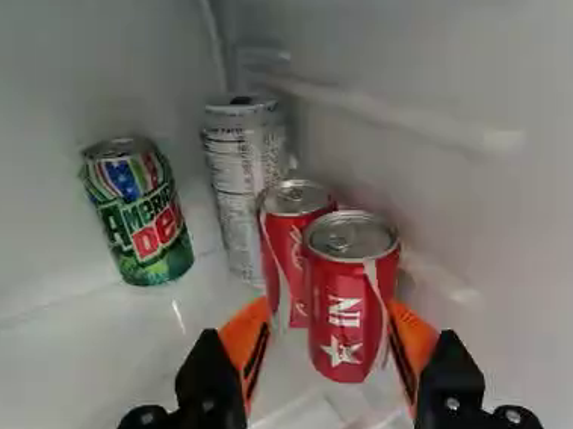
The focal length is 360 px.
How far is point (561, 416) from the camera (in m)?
0.180
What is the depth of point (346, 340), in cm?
21.6
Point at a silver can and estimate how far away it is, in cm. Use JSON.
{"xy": [236, 192], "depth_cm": 27.1}
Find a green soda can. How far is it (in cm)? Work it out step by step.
Location: (141, 219)
Endpoints: (112, 139), (171, 280)
Apparent span = √((171 − 112)² + (280 − 139)²) = 153 px
True span ≈ 12.7 cm
Depth = focal length × true span ÷ apparent span = 360 × 12.7 ÷ 153 = 29.9 cm
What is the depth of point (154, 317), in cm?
37.8
